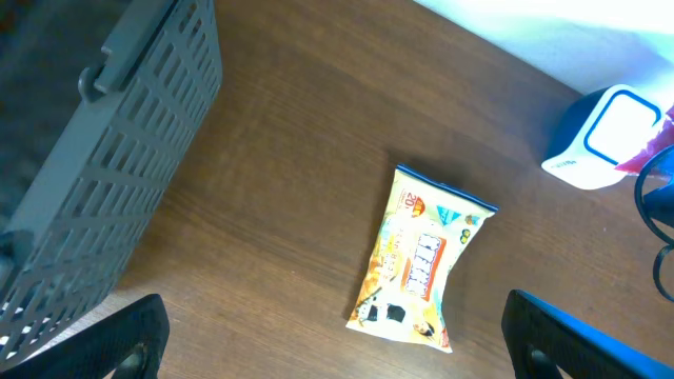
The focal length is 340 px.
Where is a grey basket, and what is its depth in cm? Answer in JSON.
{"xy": [80, 203], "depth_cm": 22.9}
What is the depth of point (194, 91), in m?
0.351
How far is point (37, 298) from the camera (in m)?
0.234
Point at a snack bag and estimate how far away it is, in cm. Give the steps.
Location: (436, 216)
Edge pixels: (398, 340), (447, 186)
Size in pixels = √((447 - 398)² + (340 - 186)²) = 162 px
True size ≈ 20.3 cm
Depth = focal length · true size / size in pixels = 340 · 20.3 / 162 = 42.6 cm
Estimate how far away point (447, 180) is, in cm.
48.7
